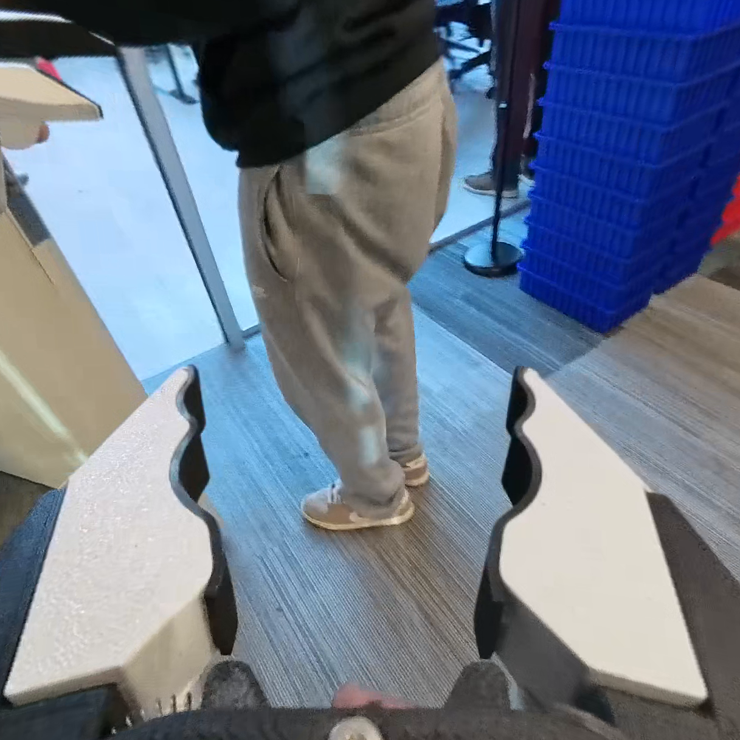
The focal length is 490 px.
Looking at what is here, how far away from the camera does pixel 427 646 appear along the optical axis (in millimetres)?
1018

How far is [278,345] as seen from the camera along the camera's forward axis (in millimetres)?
817

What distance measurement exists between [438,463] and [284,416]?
20.67 inches

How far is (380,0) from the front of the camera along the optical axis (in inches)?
21.20

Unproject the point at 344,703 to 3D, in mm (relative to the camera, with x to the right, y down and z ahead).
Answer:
(-52, 677, 939)

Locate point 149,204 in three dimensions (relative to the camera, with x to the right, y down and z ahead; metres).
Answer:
(-1.316, -0.975, 2.960)

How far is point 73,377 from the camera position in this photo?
1136mm

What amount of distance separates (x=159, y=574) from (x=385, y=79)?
2.056 ft

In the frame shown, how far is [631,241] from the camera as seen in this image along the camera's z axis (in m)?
1.483

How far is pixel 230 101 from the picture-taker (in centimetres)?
57.6

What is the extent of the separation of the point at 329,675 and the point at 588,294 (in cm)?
140.4

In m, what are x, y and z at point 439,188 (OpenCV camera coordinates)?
(0.107, -0.281, 0.795)

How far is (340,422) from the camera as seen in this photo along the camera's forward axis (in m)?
0.929

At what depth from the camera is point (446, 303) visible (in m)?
1.951

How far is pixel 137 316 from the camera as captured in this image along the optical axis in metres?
2.079

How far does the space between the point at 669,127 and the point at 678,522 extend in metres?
1.524
